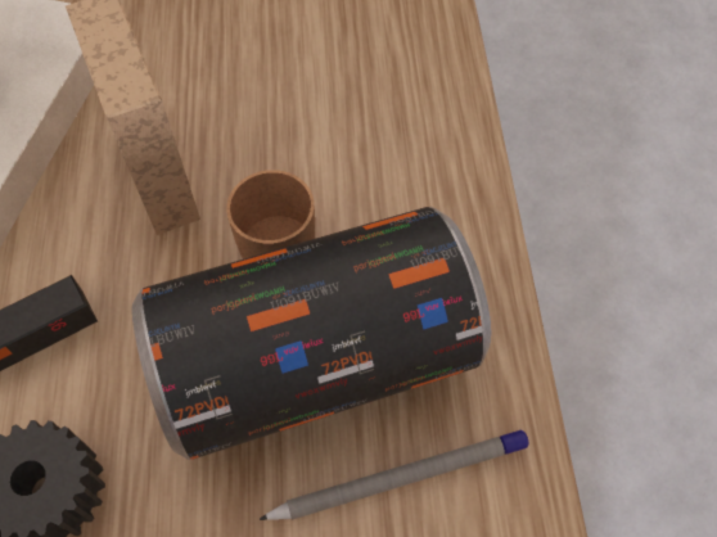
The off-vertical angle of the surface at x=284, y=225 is 90 degrees.
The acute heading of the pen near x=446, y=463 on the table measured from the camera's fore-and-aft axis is 73 degrees.
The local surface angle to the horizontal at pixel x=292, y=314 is 13 degrees.
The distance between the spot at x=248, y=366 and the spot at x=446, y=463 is 9.0 cm.
